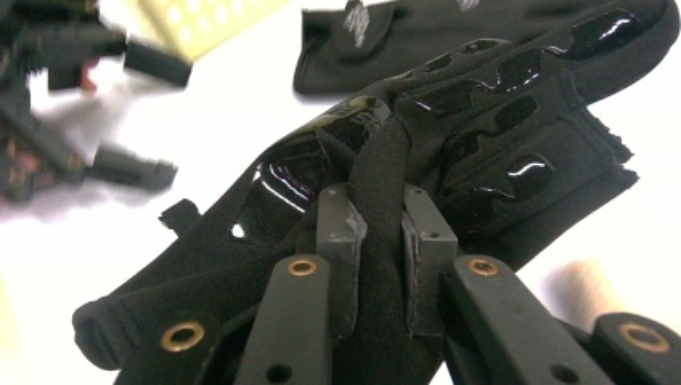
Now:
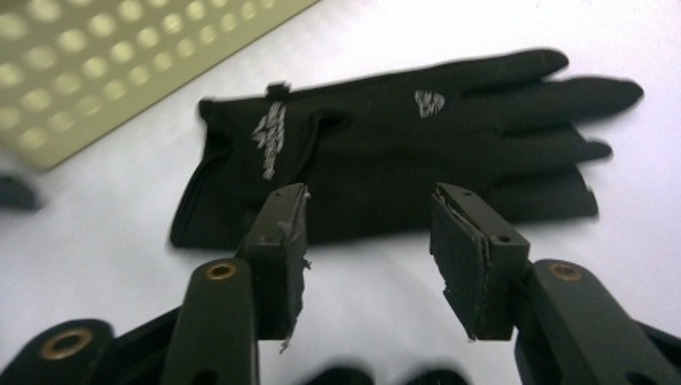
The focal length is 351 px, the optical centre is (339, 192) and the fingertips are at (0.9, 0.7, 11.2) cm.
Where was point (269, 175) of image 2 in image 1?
[359, 44]
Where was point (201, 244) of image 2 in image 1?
[314, 91]
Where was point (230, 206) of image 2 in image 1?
[331, 64]
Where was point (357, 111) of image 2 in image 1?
[417, 5]
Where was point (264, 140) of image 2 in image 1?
[352, 26]
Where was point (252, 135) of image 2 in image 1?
[343, 25]
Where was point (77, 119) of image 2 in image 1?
[213, 24]
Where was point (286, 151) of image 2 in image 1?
[371, 27]
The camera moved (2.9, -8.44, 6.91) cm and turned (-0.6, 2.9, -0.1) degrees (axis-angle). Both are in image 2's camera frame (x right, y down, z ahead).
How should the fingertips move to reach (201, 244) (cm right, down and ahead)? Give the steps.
Match in image 1: (314, 91)
Lens distortion: small
With the camera's turn undone = (314, 91) rotated by (0.6, -2.9, 0.1) degrees = (296, 86)
Shift in y = 86 − 244 = -158 px
Pixels from centre = 86 − 192 = -106 px
Depth = (focal length × move down − pixels from centre × move ahead) / shift = (351 × (-8.44) − (-106) × 6.91) / (-158) = (-2962.44 − (-732.46)) / (-158) = -2229.98 / (-158) = 14.1 cm
Right of the camera = (x − centre x) × depth / focal length = (201 − 339) × 14.1 / 351 = -5.5 cm
Down from the camera = (y − centre y) × depth / focal length = (244 − 192) × 14.1 / 351 = 2.1 cm
Offset = (right, down, depth) − fingertips = (-5.5, 2.1, 14.1) − (0.9, 0.7, 11.2) = (-6.4, 1.4, 2.9) cm
Would the fingertips close on that exact spot? no
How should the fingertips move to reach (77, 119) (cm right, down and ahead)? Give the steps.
Match in image 1: (213, 24)
Lens distortion: small
With the camera's turn undone = (213, 24) rotated by (0.6, -2.9, 0.1) degrees = (192, 16)
Shift in x = 192 − 77 = 115 px
Pixels from centre = 192 − 339 = -147 px
Depth = (focal length × move right − pixels from centre × move ahead) / shift = (351 × 2.9 − (-147) × 6.91) / 115 = (1017.9 − (-1015.77)) / 115 = 2033.67 / 115 = 17.7 cm
Right of the camera ≈ -13.4 cm
Down from the camera ≈ -3.7 cm
Offset = (right, down, depth) − fingertips = (-13.4, -3.7, 17.7) − (0.9, 0.7, 11.2) = (-14.3, -4.4, 6.5) cm
Would the fingertips close on that exact spot? no
